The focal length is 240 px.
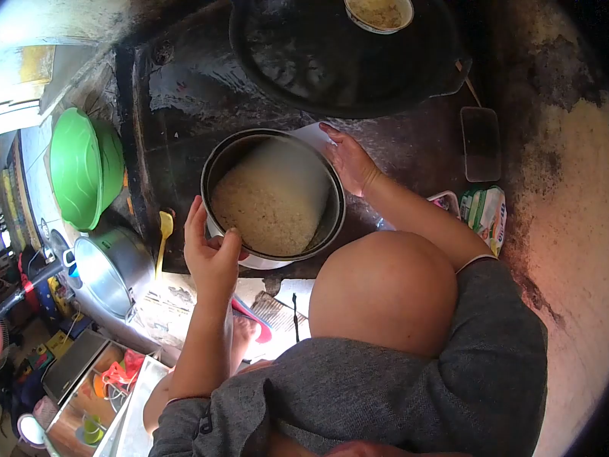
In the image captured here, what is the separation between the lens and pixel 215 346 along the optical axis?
0.847 feet

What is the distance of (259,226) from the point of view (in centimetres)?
42.5

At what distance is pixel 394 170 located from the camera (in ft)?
1.705

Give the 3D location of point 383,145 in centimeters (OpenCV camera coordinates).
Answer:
(18.8, -19.3, 50.1)

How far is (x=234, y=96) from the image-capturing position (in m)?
0.506

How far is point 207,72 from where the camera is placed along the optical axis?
49.0 cm

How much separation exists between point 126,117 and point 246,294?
0.676 metres

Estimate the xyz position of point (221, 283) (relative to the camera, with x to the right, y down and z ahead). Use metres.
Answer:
(-0.096, 0.065, 0.255)

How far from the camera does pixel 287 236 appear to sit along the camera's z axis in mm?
444

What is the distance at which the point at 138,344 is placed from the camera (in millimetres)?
997

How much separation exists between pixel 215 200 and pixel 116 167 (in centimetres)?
38.1

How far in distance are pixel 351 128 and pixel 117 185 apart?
67.2cm

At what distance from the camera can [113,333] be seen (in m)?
1.054

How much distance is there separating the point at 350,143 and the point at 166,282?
0.700m

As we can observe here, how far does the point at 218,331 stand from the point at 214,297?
0.163 feet

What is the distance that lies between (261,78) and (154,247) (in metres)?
0.621

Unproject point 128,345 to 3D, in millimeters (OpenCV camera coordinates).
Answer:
(-1107, 754, 1042)

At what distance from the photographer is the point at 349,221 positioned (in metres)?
0.573
